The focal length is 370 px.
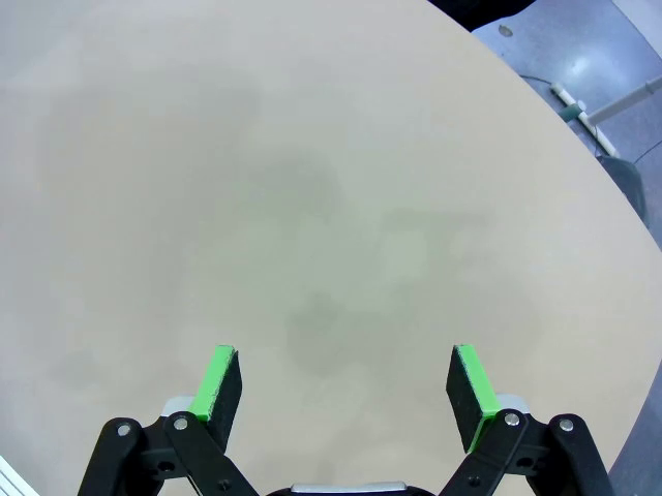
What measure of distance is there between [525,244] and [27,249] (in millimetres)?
414

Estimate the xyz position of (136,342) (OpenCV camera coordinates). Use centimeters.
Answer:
(-13.8, 6.2, 23.4)

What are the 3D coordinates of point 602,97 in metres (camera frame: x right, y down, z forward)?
(1.461, -0.849, 1.529)

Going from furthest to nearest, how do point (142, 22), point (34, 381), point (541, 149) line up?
point (541, 149)
point (142, 22)
point (34, 381)

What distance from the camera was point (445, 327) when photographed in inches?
10.80

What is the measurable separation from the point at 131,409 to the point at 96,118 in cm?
22.7

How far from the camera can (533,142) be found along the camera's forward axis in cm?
31.5

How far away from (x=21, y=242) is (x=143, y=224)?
11.4 cm

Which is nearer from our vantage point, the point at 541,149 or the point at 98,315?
the point at 98,315

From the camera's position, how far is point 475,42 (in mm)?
321

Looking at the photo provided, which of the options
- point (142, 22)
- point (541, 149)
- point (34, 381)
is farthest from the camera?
point (541, 149)

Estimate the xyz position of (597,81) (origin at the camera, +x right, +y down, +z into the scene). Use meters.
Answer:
(1.463, -0.958, 1.545)

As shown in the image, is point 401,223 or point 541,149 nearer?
point 401,223

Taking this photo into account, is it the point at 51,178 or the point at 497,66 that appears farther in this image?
the point at 497,66

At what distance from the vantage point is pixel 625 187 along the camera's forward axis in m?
0.926

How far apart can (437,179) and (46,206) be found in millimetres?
314

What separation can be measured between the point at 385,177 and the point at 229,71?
15.2cm

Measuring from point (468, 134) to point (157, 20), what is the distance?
0.297 metres

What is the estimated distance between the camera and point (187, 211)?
0.827 feet

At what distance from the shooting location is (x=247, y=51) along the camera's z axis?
0.275 m

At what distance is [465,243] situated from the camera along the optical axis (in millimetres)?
286

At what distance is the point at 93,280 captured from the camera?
23.3 cm

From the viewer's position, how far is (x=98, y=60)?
0.252 meters
